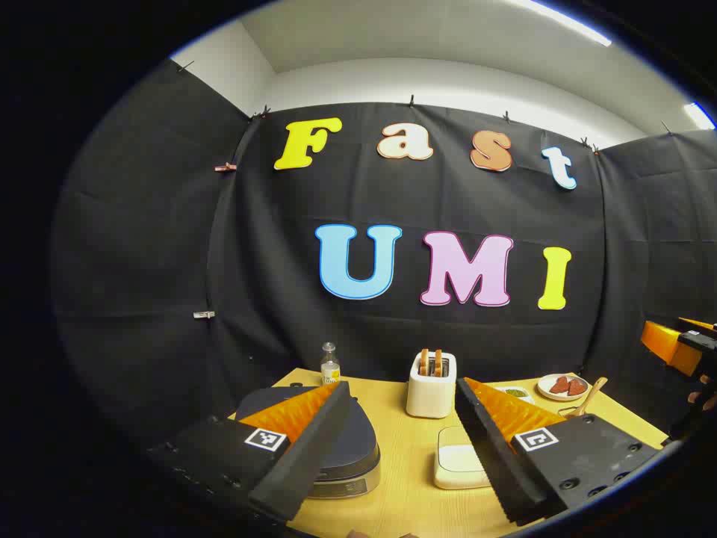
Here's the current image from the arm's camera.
The distance between the lens and the white toaster at x=431, y=385 is 51 centimeters.
Measured from the camera, point x=420, y=302 is 84 centimeters away.
The small bottle at x=329, y=365 lies at roughly 71 centimeters from the camera.
The depth at point x=585, y=270 is 68 centimeters.
From where the picture was taken, point x=421, y=394 is about 52 centimeters away.
Seen from the camera, of point x=567, y=276 and point x=243, y=225 the further one is point x=243, y=225.
From where the picture was taken, point x=485, y=369 is about 77 centimeters away.
